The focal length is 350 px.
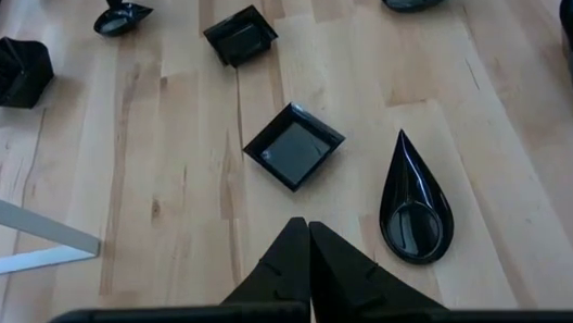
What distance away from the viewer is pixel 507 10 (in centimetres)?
33.4

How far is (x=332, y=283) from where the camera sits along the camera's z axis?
2.90 inches

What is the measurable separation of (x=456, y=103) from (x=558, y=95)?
7.7cm

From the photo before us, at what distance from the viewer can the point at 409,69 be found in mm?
325

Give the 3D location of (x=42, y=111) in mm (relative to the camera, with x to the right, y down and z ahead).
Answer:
(-278, -57, 394)

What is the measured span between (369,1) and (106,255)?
354mm

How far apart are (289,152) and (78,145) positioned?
227 millimetres

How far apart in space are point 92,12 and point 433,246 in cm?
49.0

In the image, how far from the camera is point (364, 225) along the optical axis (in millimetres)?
267

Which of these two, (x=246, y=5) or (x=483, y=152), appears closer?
(x=483, y=152)

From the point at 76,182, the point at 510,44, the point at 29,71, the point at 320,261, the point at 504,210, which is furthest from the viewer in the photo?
the point at 29,71

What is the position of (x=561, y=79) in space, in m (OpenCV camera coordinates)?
(0.225, -0.066, 0.291)

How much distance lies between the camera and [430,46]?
1.089 ft

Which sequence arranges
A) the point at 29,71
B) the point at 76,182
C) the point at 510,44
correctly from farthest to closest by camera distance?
the point at 29,71
the point at 76,182
the point at 510,44

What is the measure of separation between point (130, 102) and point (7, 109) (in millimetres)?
168

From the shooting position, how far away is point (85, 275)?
29.0 cm

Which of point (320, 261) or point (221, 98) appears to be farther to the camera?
point (221, 98)

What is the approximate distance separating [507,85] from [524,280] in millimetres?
160

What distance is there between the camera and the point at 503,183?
0.859 feet

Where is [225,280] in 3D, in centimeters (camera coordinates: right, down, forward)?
(-4.7, 9.1, 26.7)

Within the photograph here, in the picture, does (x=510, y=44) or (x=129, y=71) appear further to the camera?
(x=129, y=71)

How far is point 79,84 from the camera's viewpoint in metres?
0.402

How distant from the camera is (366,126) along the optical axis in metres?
0.306
